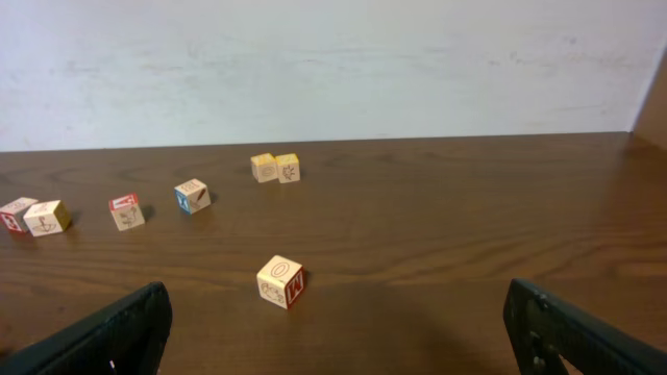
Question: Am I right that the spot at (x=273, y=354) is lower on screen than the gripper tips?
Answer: Yes.

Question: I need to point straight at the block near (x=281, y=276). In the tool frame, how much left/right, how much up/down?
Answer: Move the gripper 43 mm left and 120 mm down.

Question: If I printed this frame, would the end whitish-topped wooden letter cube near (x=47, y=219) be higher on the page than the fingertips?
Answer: Yes.

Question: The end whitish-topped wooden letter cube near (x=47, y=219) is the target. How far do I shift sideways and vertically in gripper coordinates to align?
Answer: Go 328 mm left and 124 mm down.

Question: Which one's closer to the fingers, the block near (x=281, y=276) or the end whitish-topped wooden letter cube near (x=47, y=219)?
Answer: The block is nearer.

